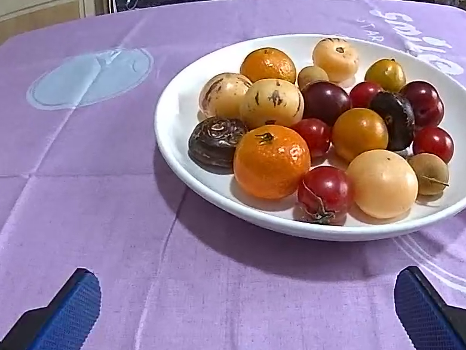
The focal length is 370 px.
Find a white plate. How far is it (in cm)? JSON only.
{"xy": [175, 117], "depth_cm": 26.9}
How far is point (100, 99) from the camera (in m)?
0.35
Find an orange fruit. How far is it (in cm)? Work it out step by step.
Location: (271, 157)
Edge pixels: (249, 194), (291, 130)
Size in pixels = √((291 − 249)² + (194 − 130)²) = 77 px
Actual size ≈ 4.4 cm
Depth = focal length × actual size ÷ size in pixels = 370 × 4.4 ÷ 77 = 21.1 cm
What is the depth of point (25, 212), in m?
0.23
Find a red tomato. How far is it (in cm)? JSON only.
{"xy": [431, 139], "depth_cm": 22.8}
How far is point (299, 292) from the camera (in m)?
0.19
